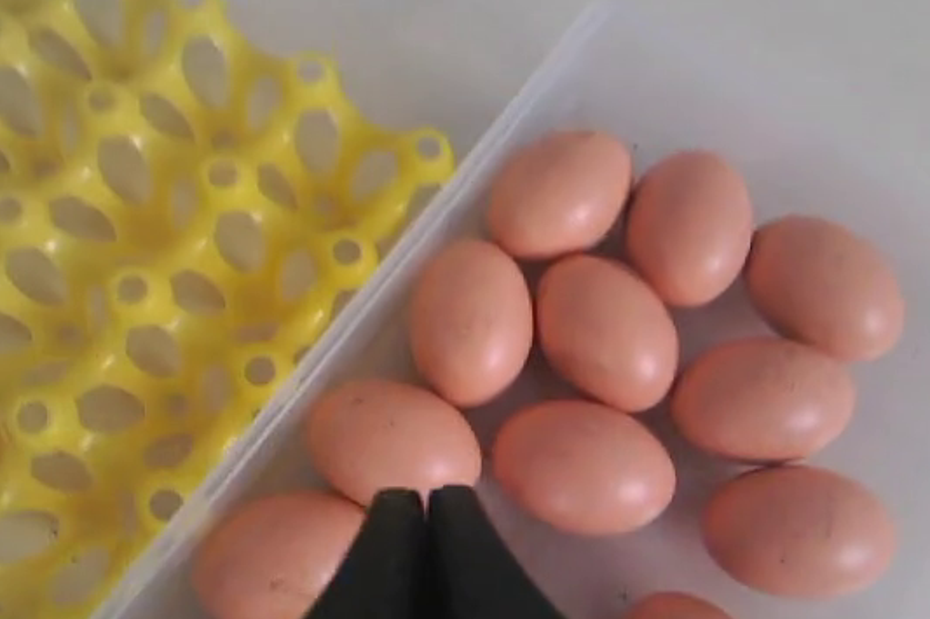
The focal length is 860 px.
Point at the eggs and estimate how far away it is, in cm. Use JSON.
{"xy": [609, 330], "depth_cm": 27.4}
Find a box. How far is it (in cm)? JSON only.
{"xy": [923, 435], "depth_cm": 32.3}
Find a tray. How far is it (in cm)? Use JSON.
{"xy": [82, 278], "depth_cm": 28.9}
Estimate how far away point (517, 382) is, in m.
0.301
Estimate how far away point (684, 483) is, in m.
0.310
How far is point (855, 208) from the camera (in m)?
0.346
